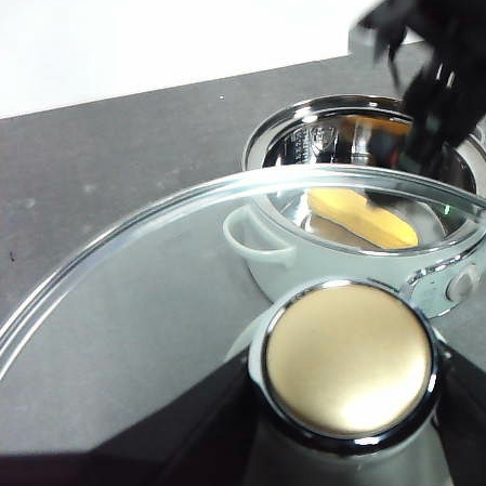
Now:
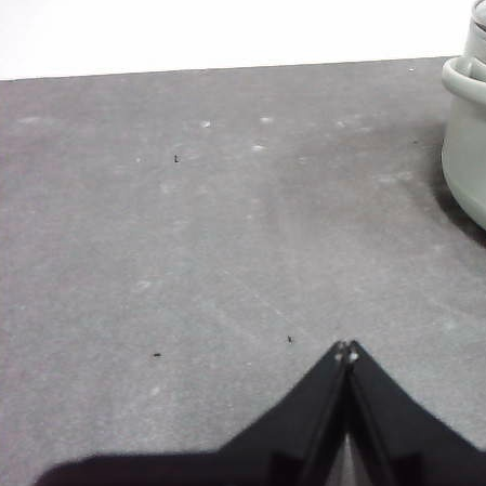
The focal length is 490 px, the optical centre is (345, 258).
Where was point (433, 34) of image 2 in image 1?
[238, 53]
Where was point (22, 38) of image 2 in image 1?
out of view
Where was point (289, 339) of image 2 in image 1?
hidden
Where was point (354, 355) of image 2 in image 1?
on the gripper
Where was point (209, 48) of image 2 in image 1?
[13, 95]
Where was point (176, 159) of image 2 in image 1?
[13, 257]
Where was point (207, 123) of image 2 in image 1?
[32, 202]
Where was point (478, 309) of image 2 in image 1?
hidden
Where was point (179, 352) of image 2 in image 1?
hidden
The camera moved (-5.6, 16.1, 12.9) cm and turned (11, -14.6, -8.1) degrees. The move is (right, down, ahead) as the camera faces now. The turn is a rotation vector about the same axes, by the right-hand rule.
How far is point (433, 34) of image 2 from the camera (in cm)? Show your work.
Match in image 1: (238, 53)
Lens distortion: small
Corrected for the turn = (238, 53) rotated by (-11, 14.6, 8.1) degrees = (388, 155)
Parallax in y = 155 - 34 = 121 px
Pixels from centre = 155 - 258 = -103 px
Depth = (focal length * move down - pixels from centre * move ahead) / parallax = (490 * 16.1 - (-103) * 12.9) / 121 = (7889 - (-1328.7)) / 121 = 9217.7 / 121 = 76.2 cm
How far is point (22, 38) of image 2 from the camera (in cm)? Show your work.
Match in image 1: out of view, so can't triangulate
Depth by eye ~ 62.3 cm
